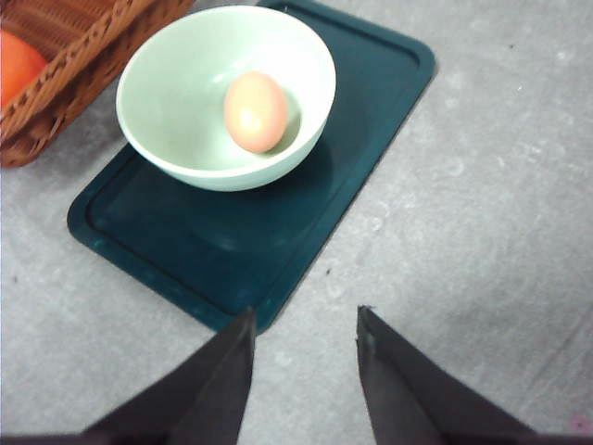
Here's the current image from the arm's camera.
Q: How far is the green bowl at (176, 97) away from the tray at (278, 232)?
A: 120 mm
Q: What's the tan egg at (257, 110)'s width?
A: 42 mm
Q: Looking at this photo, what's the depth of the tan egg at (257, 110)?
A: 277 mm
